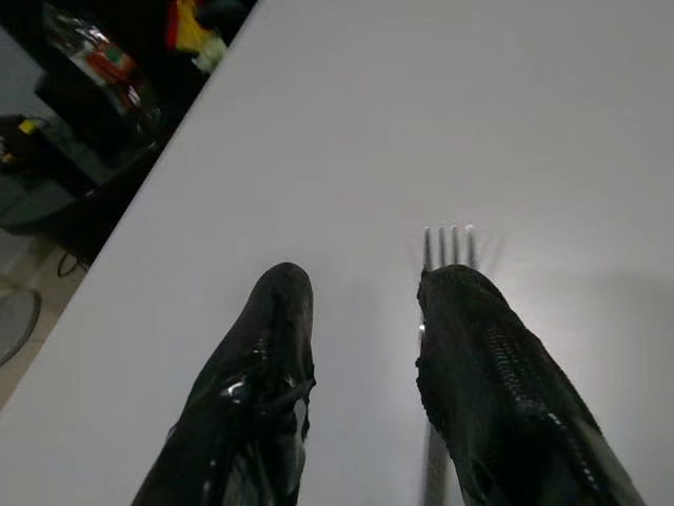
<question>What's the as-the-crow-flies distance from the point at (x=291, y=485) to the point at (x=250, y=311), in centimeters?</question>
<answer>about 3.0 cm</answer>
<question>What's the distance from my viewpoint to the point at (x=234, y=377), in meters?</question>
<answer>about 0.063 m</answer>
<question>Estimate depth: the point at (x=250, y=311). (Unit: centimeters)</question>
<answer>about 7.7 cm</answer>
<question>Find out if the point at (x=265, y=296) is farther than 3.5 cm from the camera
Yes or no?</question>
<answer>yes</answer>
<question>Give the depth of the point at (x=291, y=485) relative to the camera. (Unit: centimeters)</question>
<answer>about 7.1 cm</answer>
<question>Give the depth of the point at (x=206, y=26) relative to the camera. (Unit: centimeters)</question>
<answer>about 100.1 cm</answer>
